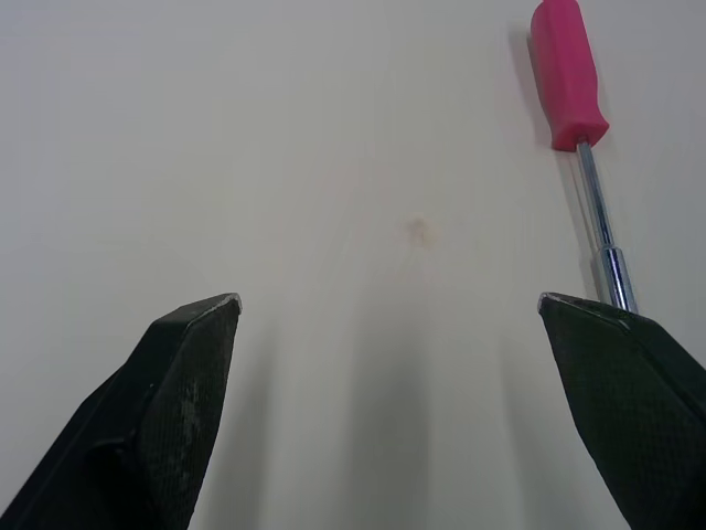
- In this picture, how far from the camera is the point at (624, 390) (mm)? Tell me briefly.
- 71 mm from the camera.
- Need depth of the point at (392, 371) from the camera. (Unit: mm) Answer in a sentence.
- It's roughly 136 mm from the lens.
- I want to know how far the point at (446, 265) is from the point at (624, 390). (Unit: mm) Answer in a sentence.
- It comes to 86 mm.
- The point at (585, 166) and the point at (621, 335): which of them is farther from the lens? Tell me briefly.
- The point at (585, 166), by depth.
